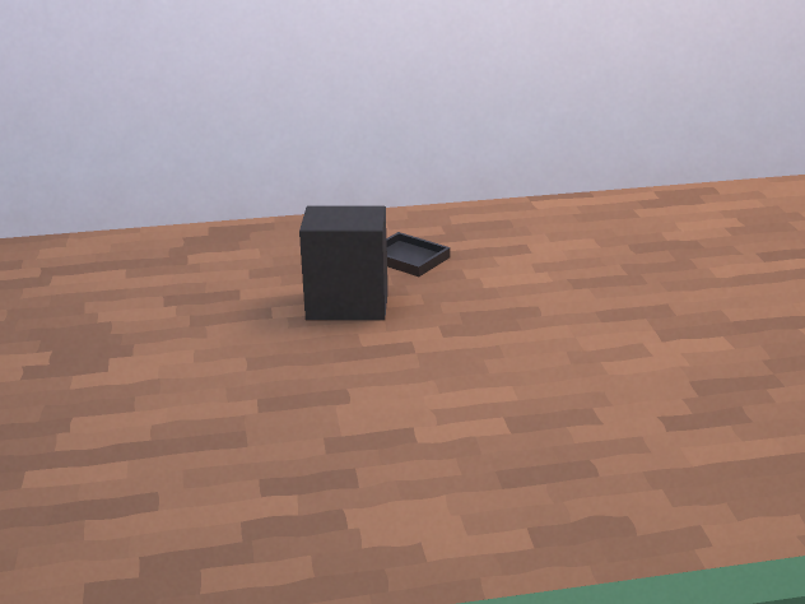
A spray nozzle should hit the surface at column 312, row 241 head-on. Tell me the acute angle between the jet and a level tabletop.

0 degrees

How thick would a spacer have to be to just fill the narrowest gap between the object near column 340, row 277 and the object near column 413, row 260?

48 mm

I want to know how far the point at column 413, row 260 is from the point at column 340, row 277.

151 mm

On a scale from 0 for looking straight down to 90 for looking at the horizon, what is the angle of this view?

62 degrees

